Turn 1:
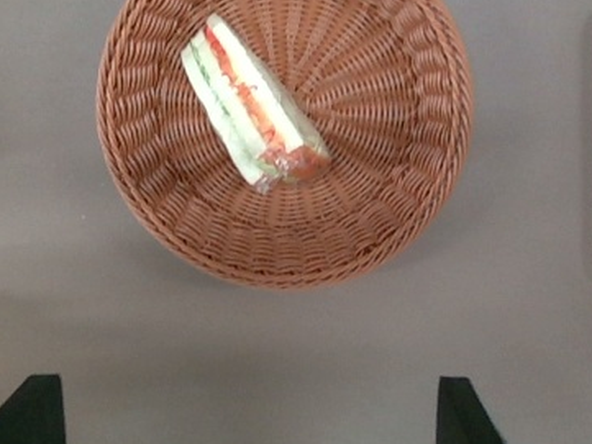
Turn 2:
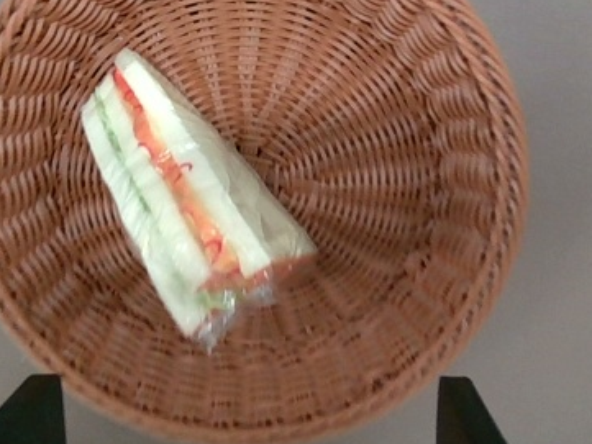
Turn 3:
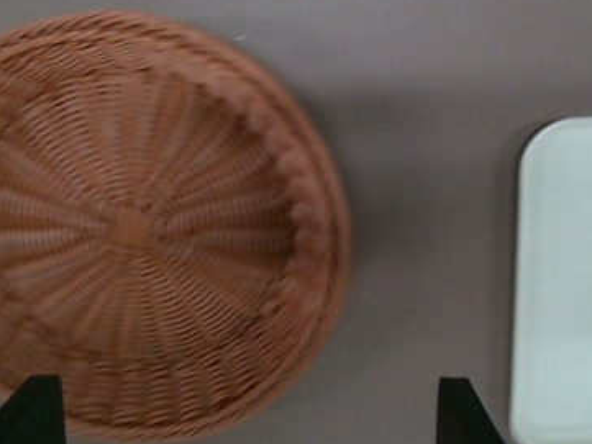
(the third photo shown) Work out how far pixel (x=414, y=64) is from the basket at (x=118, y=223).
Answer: I'd say 0.230 meters.
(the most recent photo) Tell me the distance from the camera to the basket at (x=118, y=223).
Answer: Approximately 0.445 meters.
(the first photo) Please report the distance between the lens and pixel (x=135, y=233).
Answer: 0.581 meters or so.
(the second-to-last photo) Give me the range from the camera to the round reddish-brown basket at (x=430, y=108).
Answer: About 0.347 meters.
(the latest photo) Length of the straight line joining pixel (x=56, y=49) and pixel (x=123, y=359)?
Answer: 0.230 meters
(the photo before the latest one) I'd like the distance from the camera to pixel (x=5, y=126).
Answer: Roughly 0.325 meters.
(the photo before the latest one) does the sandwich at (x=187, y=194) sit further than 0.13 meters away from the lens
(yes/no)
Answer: Yes.
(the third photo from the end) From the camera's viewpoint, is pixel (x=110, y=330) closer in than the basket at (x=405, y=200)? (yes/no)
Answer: No.
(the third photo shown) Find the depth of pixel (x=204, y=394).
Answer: Pixel (x=204, y=394) sits about 0.460 meters away.
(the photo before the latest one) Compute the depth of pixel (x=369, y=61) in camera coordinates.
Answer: 0.343 meters.
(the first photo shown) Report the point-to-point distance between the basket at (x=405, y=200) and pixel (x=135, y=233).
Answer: Roughly 0.245 meters.
